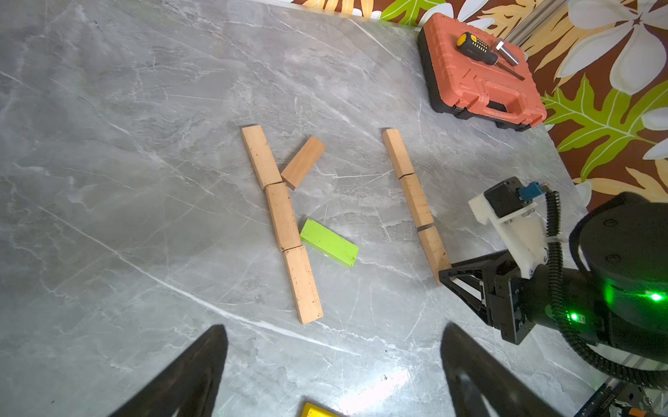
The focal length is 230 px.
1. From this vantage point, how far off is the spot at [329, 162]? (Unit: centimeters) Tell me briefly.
About 33.5 centimeters.
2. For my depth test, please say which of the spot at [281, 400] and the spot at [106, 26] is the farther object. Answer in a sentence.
It would be the spot at [106, 26].
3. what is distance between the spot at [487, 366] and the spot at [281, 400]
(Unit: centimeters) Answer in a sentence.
That's roughly 23.2 centimeters.
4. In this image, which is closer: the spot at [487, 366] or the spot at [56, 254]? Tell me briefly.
The spot at [487, 366], by the look of it.
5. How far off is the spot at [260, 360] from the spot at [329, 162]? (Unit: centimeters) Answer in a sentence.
It comes to 23.6 centimeters.
